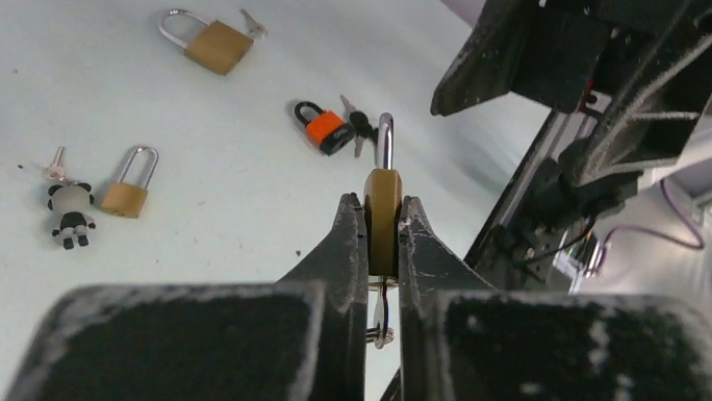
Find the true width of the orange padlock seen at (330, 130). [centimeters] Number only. 4.1
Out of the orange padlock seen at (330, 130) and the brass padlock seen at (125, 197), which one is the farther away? orange padlock
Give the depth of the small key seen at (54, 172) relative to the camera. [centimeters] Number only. 38.1
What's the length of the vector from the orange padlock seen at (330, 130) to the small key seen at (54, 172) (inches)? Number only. 10.1
